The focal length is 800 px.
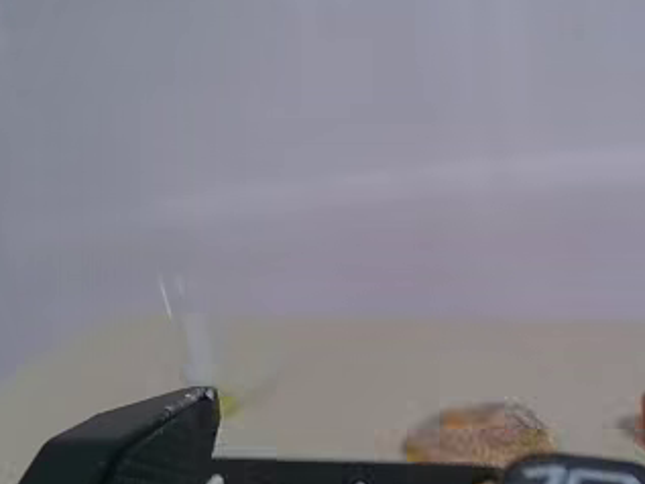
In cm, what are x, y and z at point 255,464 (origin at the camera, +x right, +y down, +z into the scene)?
(-1.7, 5.7, 20.5)

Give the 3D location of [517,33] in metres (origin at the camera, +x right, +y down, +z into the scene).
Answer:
(0.198, -0.211, 0.821)

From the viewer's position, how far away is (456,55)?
2.805 ft

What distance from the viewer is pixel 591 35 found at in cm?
79.0

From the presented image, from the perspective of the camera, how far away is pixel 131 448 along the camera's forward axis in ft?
0.252

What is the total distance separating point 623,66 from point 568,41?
60mm

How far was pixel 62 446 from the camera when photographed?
7.6cm

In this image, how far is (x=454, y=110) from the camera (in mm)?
876

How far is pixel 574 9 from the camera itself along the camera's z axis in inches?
31.09

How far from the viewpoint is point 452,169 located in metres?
0.897

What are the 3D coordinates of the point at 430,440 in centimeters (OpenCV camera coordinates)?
(6.8, 12.5, 49.5)

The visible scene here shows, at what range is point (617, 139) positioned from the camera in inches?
31.85

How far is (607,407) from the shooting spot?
54.3 centimetres
